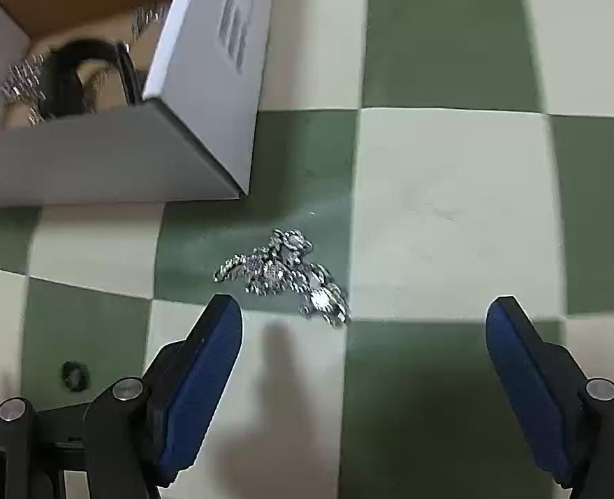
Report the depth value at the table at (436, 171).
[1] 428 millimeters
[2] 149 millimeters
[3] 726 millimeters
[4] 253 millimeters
2
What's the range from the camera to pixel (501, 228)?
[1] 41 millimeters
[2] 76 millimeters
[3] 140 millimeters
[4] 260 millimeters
3
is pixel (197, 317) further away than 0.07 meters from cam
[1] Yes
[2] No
1
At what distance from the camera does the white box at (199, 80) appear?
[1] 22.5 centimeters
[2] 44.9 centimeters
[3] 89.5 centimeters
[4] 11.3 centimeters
4
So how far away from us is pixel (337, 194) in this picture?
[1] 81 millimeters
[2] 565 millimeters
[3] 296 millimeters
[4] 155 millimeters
4
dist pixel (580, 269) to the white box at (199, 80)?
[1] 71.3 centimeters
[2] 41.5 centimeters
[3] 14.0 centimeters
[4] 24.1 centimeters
3
